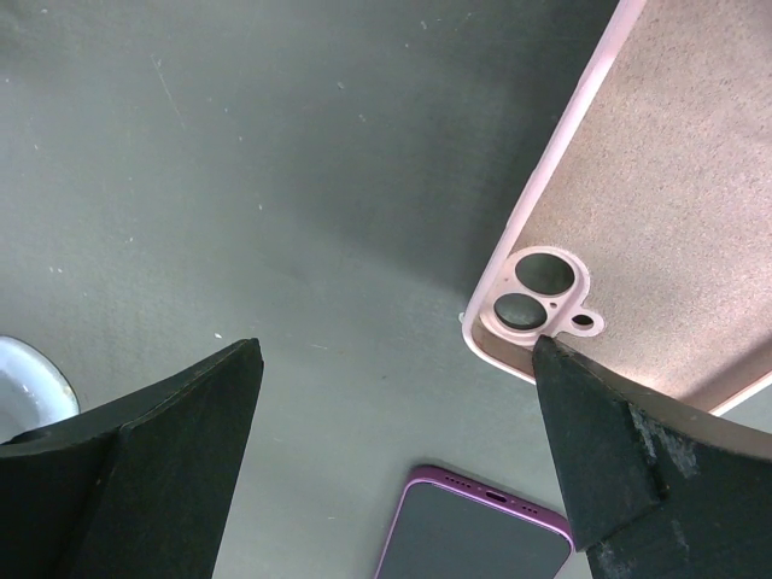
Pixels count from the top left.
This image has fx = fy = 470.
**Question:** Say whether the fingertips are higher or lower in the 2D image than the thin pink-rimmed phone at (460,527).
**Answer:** higher

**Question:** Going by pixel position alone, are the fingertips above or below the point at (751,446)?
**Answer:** above

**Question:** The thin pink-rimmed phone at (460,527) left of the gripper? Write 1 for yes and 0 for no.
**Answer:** 0

